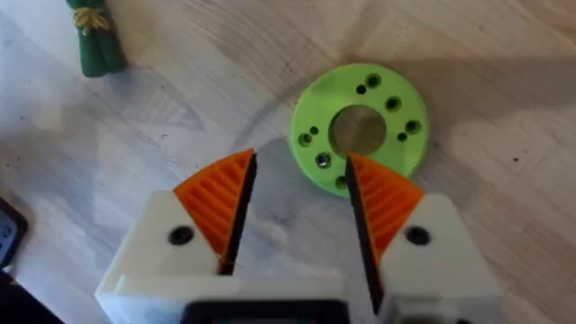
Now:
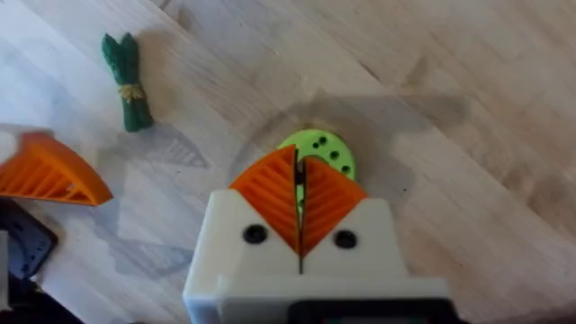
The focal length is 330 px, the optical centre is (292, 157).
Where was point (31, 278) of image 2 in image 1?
[3, 269]
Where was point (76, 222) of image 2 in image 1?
[46, 203]
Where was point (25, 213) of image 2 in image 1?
out of view
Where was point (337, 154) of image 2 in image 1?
[397, 102]
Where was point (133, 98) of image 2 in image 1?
[93, 28]
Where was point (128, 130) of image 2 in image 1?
[87, 74]
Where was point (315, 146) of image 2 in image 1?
[360, 90]
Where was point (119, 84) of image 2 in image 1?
[72, 7]
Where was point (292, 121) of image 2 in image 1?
[326, 53]
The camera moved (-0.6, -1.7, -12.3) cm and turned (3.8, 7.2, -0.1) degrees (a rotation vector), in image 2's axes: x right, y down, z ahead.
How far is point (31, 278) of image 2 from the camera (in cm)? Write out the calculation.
Same point in image 1: (3, 269)
Lens distortion: small
Without the rotation = (3, 269) rotated by (-3.8, -7.2, 0.1) degrees = (-90, 311)
Shift in x = -90 - 31 = -121 px
Pixels from centre = -90 - 292 = -382 px
Depth = (focal length × move right - pixels from centre × move ahead) / shift = (330 × (-0.6) - (-382) × (-12.3)) / (-121) = (-198 - 4698.6) / (-121) = -4896.6 / (-121) = 40.5 cm
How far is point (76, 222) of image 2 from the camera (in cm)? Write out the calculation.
Same point in image 1: (46, 203)
Lens distortion: small
Without the rotation = (46, 203) rotated by (-3.8, -7.2, 0.1) degrees = (-30, 232)
Shift in x = -30 - 76 = -106 px
Pixels from centre = -30 - 292 = -322 px
Depth = (focal length × move right - pixels from centre × move ahead) / shift = (330 × (-0.6) - (-322) × (-12.3)) / (-106) = (-198 - 3960.6) / (-106) = -4158.6 / (-106) = 39.2 cm
